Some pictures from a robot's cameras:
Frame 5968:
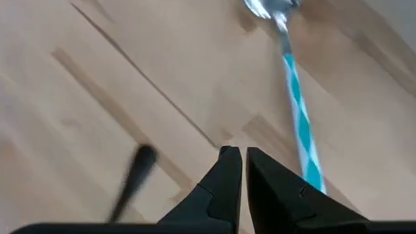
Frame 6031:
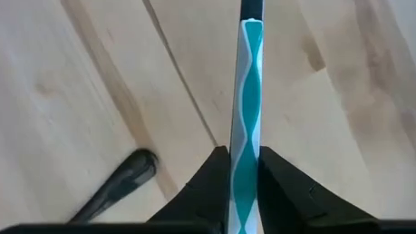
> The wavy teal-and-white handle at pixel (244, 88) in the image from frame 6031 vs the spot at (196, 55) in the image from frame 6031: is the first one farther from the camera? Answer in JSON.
{"estimate": false}
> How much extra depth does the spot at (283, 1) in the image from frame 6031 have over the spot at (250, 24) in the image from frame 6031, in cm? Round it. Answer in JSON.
{"estimate_cm": 9}
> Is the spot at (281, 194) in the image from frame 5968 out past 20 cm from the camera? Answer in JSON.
{"estimate": false}
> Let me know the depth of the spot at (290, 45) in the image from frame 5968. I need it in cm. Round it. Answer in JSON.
{"estimate_cm": 20}
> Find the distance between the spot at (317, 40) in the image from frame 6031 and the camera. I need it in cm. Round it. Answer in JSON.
{"estimate_cm": 18}
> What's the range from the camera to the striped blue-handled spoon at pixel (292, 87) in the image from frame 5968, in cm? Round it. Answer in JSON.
{"estimate_cm": 20}
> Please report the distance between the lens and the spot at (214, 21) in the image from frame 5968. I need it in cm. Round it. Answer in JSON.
{"estimate_cm": 21}
